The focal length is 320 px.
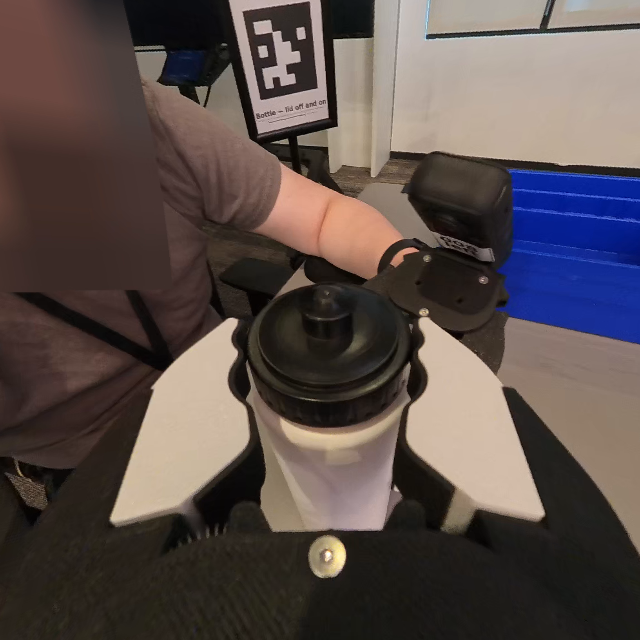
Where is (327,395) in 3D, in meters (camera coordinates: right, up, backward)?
(0.003, -0.027, -0.108)

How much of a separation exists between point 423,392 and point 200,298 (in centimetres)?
43.2

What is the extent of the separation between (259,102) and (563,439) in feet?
2.949

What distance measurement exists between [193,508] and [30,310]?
33.8cm

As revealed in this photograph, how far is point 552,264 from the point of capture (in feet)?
1.042

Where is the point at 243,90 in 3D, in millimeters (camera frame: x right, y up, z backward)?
(-177, 528, -773)

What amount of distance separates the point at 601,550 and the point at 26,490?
702mm

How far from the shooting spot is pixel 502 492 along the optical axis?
0.197ft

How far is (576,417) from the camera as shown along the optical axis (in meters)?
0.293

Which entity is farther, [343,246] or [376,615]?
[343,246]

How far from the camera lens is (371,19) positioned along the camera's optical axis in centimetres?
111.8

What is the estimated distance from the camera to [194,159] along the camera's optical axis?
0.375 metres

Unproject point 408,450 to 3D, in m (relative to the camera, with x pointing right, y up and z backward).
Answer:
(0.020, -0.030, -0.070)

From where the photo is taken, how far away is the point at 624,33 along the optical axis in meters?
1.822

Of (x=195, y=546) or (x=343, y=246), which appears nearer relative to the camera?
(x=195, y=546)

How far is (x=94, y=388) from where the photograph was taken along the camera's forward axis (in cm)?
35.5

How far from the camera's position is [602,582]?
0.047 meters

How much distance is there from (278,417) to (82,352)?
0.309 meters

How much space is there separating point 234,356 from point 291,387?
0.074 ft

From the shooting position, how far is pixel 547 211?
453 mm
